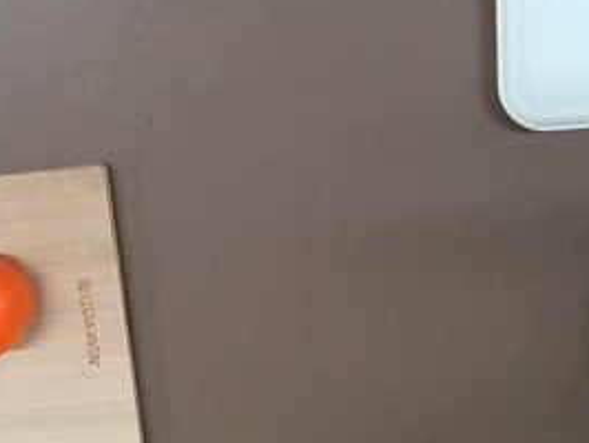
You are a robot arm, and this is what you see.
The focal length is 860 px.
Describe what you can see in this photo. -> A light wooden board with faint lettering near its edge sits at the lower left, with a round orange-red item partly in view on it. At the upper right is the corner of a pale, rounded tray-like object. The rest of the view is a mostly bare, brownish-grey surface.
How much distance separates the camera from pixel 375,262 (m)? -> 0.658
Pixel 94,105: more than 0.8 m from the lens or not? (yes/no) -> no
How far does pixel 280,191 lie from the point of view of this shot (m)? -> 0.643
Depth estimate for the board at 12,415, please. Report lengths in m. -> 0.657
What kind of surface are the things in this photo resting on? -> A plain, brownish-grey flat surface
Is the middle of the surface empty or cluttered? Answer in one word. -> Empty
